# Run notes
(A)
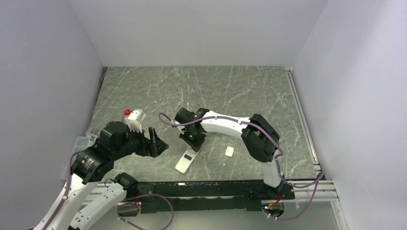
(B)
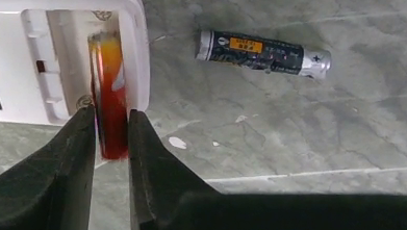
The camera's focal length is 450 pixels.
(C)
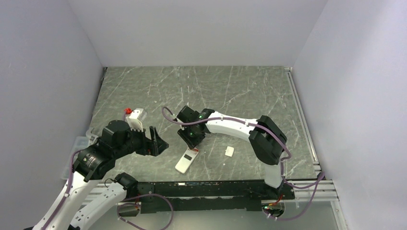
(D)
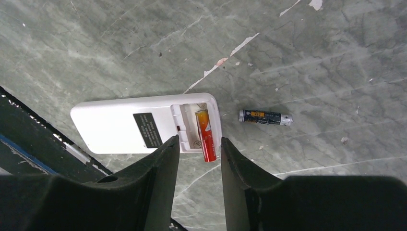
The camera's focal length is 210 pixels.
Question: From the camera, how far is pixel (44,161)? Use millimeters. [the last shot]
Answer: 253

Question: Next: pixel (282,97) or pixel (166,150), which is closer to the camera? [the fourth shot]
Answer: pixel (166,150)

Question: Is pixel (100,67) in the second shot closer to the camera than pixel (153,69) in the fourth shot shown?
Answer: yes

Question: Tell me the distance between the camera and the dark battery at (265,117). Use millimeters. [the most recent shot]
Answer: 165

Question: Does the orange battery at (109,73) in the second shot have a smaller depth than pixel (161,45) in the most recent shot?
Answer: yes

